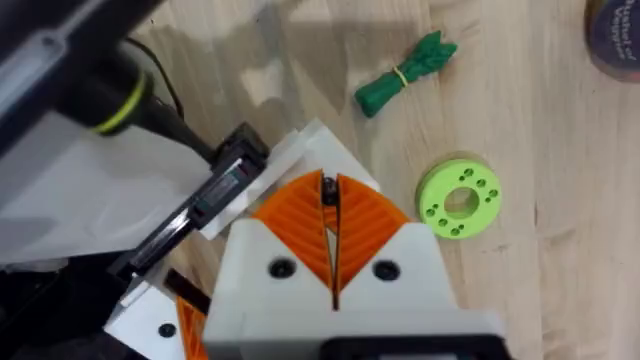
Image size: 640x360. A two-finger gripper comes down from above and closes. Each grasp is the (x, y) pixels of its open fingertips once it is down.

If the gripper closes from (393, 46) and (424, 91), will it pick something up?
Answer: Yes

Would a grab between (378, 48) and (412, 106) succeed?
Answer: Yes

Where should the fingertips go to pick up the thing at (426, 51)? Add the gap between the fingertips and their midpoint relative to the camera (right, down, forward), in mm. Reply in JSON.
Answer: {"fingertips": [[388, 57], [412, 91]], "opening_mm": 42, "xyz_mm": [74, -97, 355]}

